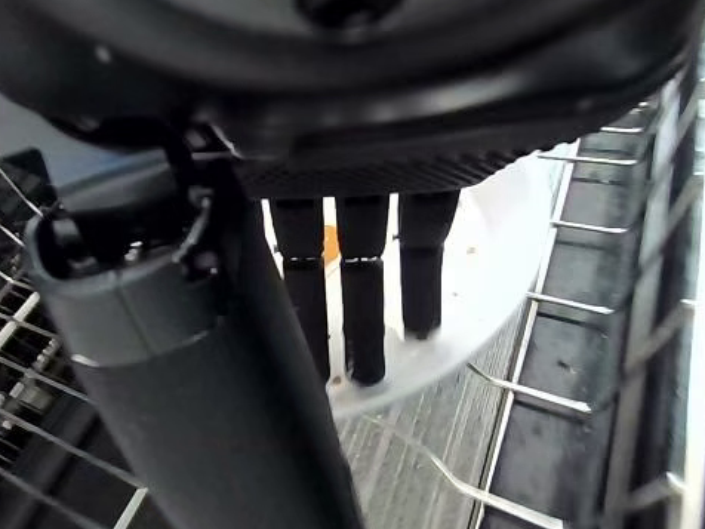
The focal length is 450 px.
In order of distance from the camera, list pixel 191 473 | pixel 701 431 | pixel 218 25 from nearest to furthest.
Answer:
pixel 218 25 < pixel 191 473 < pixel 701 431

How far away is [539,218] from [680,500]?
9.3cm

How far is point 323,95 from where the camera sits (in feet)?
0.162

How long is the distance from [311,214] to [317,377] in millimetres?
59

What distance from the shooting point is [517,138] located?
6.0 centimetres

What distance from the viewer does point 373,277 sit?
140 millimetres

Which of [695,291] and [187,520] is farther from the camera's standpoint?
[695,291]

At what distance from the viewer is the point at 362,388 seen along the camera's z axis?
0.473 feet

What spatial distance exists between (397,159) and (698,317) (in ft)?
0.331

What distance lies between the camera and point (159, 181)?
0.171 ft

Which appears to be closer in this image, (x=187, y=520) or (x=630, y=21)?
(x=630, y=21)

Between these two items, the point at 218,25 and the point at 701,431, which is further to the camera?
the point at 701,431

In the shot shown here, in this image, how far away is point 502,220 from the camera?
170mm

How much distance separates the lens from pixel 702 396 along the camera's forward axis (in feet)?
0.351

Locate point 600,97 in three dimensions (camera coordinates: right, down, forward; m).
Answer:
(0.027, -0.018, 0.055)

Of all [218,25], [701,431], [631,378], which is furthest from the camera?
[631,378]

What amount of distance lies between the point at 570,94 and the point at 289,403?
54 mm

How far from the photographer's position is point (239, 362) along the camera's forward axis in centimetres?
5.9

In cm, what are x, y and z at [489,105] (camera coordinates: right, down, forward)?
(1.5, -1.7, 5.3)

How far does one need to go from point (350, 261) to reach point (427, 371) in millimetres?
46

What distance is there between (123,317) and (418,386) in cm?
11.3

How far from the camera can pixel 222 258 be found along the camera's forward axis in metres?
0.056

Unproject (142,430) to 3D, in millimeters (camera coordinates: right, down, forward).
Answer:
(-30, 24, 60)
